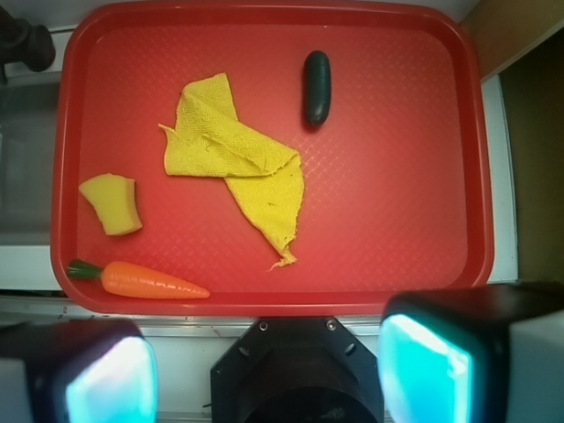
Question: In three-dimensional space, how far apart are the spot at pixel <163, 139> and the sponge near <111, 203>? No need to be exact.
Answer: 84 mm.

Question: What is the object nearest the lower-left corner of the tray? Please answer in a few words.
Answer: An orange carrot

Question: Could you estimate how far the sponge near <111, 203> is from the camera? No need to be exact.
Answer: 281 mm.

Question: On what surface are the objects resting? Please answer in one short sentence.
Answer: The objects are resting on a red tray with a textured surface.

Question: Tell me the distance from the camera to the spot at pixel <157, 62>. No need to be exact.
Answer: 317 mm.

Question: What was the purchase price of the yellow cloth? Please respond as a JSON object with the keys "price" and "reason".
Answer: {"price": null, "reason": "The purchase price cannot be determined from the photo."}

